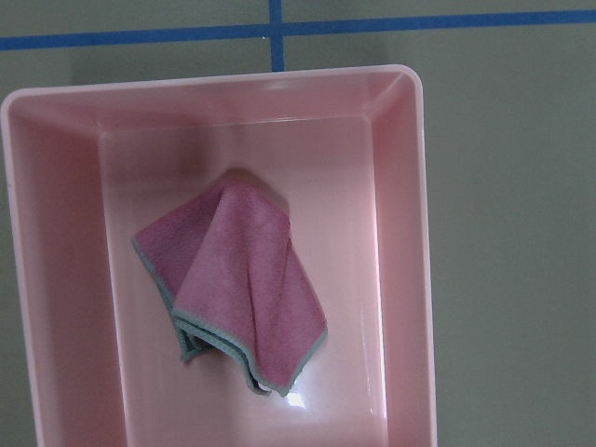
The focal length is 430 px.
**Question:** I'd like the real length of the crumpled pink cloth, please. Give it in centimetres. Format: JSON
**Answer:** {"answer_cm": 17.5}

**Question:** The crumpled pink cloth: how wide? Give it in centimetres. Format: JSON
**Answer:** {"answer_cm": 11.0}

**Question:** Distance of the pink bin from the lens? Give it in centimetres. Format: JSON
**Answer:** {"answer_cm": 29.8}

